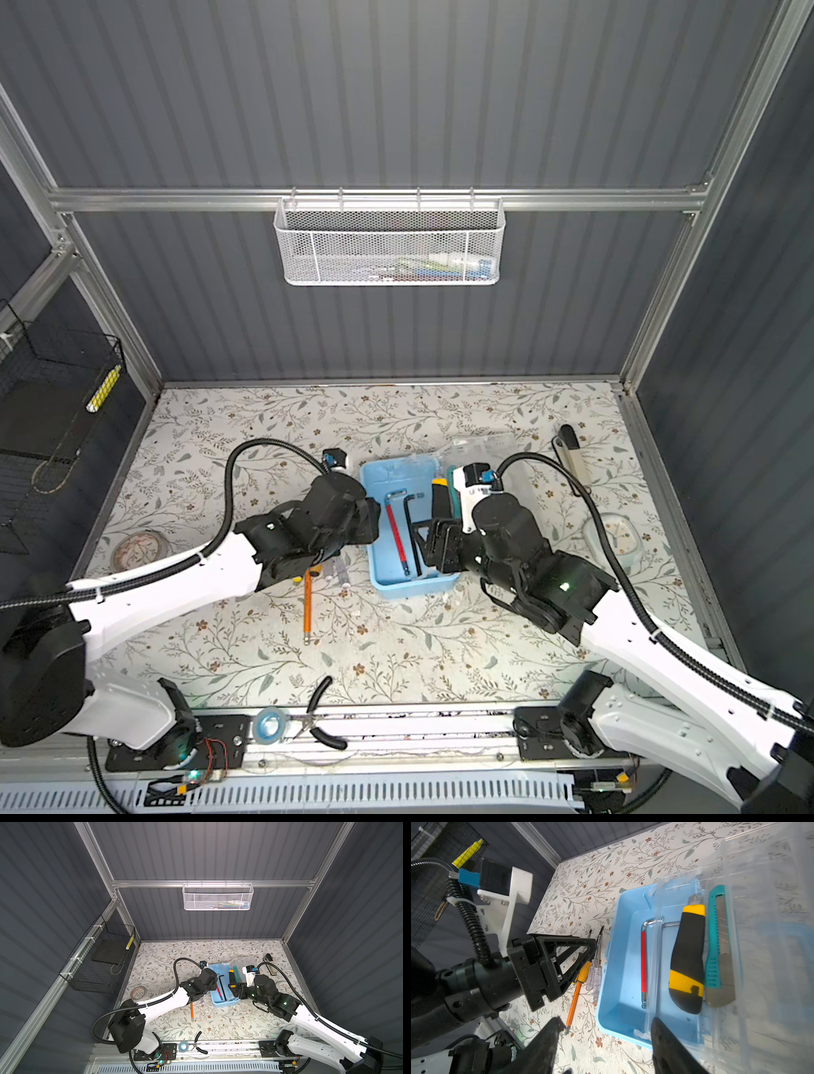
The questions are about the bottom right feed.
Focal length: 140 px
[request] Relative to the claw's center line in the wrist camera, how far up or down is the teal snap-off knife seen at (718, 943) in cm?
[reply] up by 0.8 centimetres
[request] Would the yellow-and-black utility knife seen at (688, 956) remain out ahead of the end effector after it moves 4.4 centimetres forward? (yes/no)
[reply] yes
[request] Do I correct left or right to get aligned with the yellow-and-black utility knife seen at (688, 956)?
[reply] right
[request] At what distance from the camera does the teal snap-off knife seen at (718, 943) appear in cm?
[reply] 17.8 centimetres
